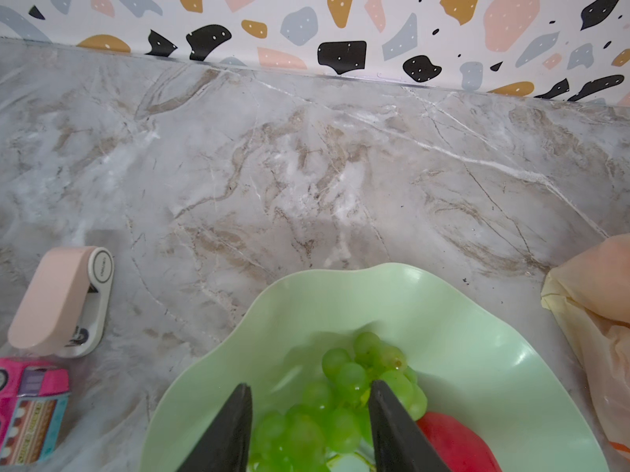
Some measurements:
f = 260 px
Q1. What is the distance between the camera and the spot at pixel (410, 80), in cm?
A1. Maybe 34.4 cm.

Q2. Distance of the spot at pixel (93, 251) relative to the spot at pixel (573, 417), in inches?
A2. They're about 11.4 in apart.

